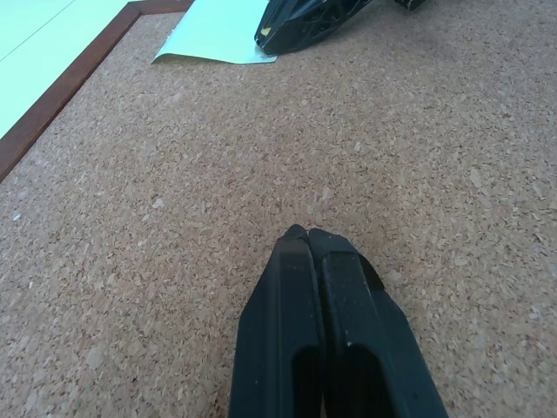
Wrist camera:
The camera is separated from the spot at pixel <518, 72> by 0.142 metres.
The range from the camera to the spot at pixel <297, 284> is 0.070 metres.
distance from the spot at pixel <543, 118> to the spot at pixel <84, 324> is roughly 0.172 metres
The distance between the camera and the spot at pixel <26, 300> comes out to 0.110 metres.
